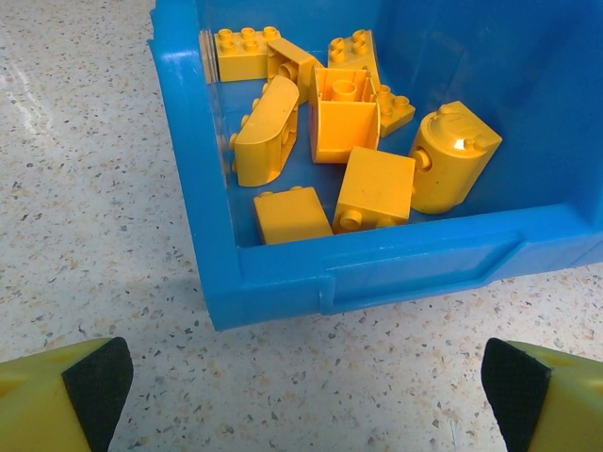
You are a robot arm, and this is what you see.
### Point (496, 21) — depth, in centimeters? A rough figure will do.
Point (496, 21) sits about 17cm away.

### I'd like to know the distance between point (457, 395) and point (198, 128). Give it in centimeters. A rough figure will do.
Approximately 14cm.

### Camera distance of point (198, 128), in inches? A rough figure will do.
4in.

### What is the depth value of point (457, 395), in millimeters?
About 149mm.

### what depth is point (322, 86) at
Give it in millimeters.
202mm, roughly.

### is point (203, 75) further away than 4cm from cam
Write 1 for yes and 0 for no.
1

